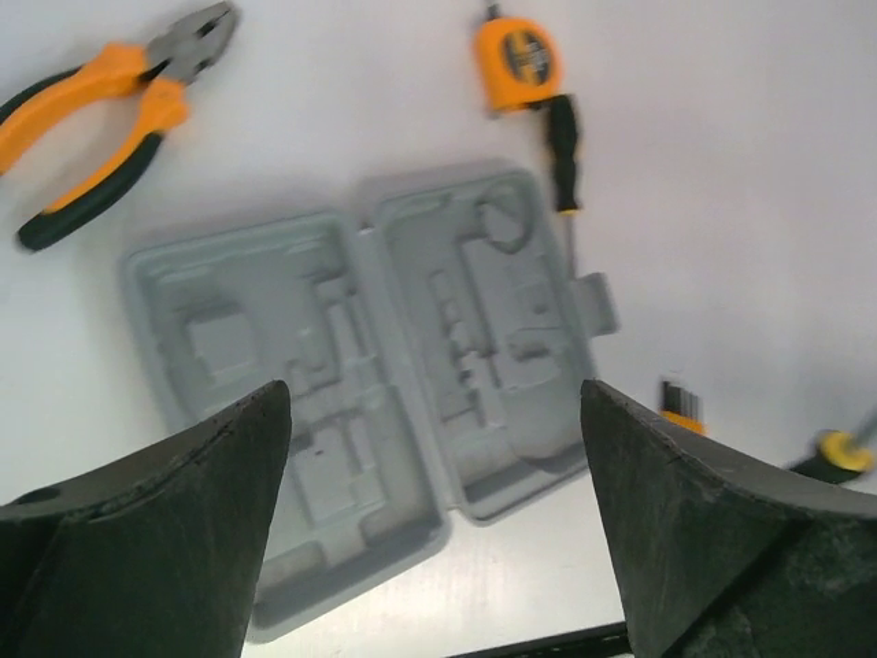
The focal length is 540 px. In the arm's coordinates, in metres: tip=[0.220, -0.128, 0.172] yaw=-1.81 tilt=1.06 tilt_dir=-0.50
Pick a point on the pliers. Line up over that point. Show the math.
Pliers: pixel (159, 67)
Going straight down, the gripper lands at: (320, 397)
Gap right in the image ≈ -0.086 m
Gap up in the image ≈ 0.166 m
Image right, in the arm's axes = (cos(yaw), sin(yaw)) = (cos(-1.81), sin(-1.81)) = (-0.237, -0.972)
Image up, in the arm's axes = (-sin(yaw), cos(yaw)) = (0.972, -0.237)
Move = gap right * image right + gap up * image up = -0.086 * (-0.237, -0.972) + 0.166 * (0.972, -0.237) = (0.182, 0.044) m
New position = tip + move = (0.220, -0.128) + (0.182, 0.044) = (0.402, -0.084) m
Length of the move = sqrt(0.182^2 + 0.044^2) = 0.187 m
Lined up before the move (within 0.02 m)? 0.187 >= 0.02, so no
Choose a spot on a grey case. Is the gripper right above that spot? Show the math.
Grey case: pixel (425, 329)
Going straight down, the gripper lands at: (320, 397)
Gap right in the image ≈ 0.063 m
Gap up in the image ≈ 0.040 m
Image right, in the arm's axes = (cos(yaw), sin(yaw)) = (cos(-1.81), sin(-1.81)) = (-0.237, -0.972)
Image up, in the arm's axes = (-sin(yaw), cos(yaw)) = (0.972, -0.237)
Move = gap right * image right + gap up * image up = 0.063 * (-0.237, -0.972) + 0.040 * (0.972, -0.237) = (0.024, -0.071) m
New position = tip + move = (0.220, -0.128) + (0.024, -0.071) = (0.244, -0.199) m
Length of the move = sqrt(0.024^2 + (-0.071)^2) = 0.075 m
Lined up (within 0.02 m)? 0.075 >= 0.02, so no
